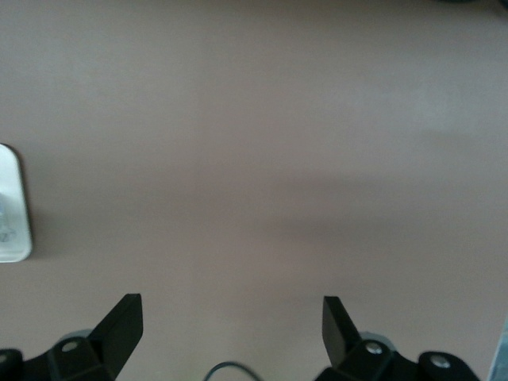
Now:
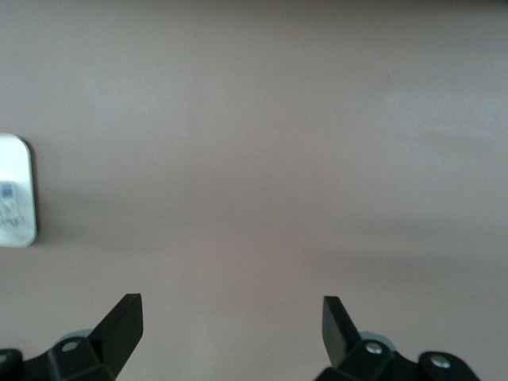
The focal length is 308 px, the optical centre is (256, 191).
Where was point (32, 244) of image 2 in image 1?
[28, 258]
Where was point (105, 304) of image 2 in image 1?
hidden
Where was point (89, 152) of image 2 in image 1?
[89, 158]
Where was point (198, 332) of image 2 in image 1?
[212, 328]
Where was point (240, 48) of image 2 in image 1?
[251, 47]
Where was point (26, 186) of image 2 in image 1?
[16, 196]
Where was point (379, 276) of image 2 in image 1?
[378, 261]
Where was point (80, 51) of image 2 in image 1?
[73, 46]
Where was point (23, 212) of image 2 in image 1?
[14, 225]
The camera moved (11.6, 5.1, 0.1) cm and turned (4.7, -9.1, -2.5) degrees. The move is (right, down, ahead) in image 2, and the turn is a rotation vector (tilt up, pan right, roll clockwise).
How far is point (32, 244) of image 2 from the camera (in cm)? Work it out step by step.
Same point in image 1: (28, 258)
Lens distortion: small
Corrected for the turn = (28, 258) rotated by (-4.7, 9.1, 2.5) degrees = (90, 269)
Disparity in x = 90 − 32 = 58 px
Pixels from centre = 90 − 256 = -166 px
Depth = (focal length × move right − pixels from centre × move ahead) ÷ disparity = (308 × 11.6 − (-166) × 0.1) ÷ 58 = (3572.8 − (-16.6)) ÷ 58 = 3589.4 ÷ 58 = 61.9 cm
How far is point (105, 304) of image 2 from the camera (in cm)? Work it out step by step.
Same point in image 1: hidden, so can't triangulate
Depth by eye ≈ 63.8 cm
